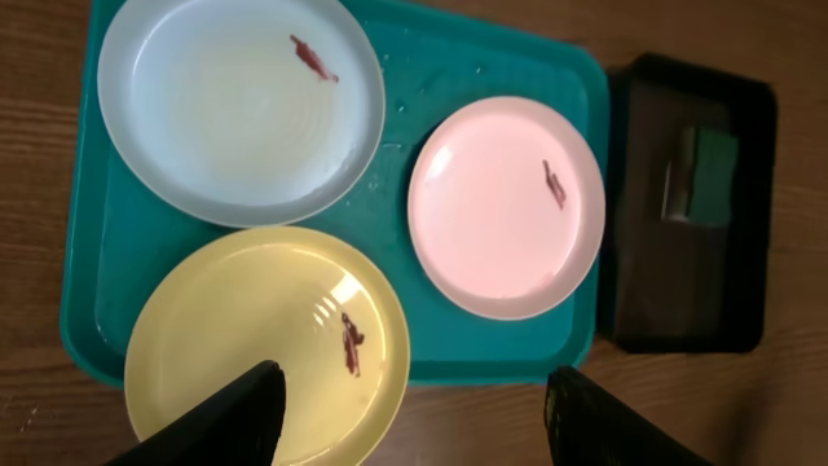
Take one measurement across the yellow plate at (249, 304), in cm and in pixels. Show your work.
Real size: about 18.5 cm
Opposite edges: (139, 318), (407, 368)
Size in pixels = sqrt((407 - 139)^2 + (368 - 318)^2) = 273 px
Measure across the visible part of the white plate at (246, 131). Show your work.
Real size: about 18.3 cm
Opposite edges: (102, 113), (383, 113)
Size in pixels = 383 - 102 = 281 px
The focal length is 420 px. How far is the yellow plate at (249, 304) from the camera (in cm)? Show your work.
Distance from the camera = focal length * real size / size in pixels = 420 * 18.5 / 273 = 28.5 cm
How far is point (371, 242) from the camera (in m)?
0.34
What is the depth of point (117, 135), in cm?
26.7
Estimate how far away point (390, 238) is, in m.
0.34
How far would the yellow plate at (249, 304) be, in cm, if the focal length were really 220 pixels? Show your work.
Distance from the camera = focal length * real size / size in pixels = 220 * 18.5 / 273 = 14.9 cm
